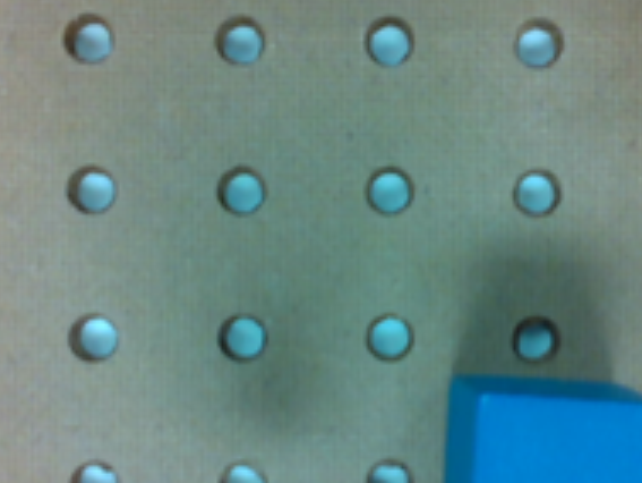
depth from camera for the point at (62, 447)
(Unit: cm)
Roughly 17.9 cm.

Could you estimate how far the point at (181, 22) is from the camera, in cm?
Its depth is about 17.9 cm.

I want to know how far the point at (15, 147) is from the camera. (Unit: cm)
Around 17.9 cm.

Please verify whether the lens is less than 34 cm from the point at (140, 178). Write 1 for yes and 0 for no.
1

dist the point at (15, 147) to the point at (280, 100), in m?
Approximately 0.045 m.

